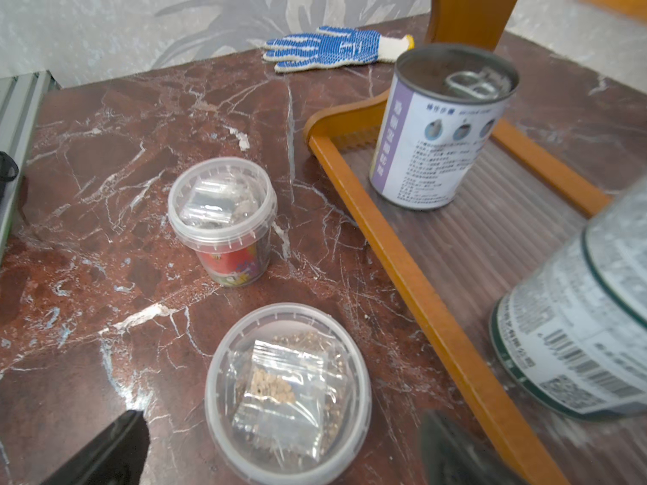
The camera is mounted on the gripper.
1. What is the depth gap between the gripper fingertips and the white-labelled tin at (613,310), along the approach direction only? No need to be exact.
3 centimetres
2. What vertical offset, in the gripper frame, lies between the white-labelled tin at (613,310) and the gripper's approach axis? No need to be exact.
up: 2 centimetres
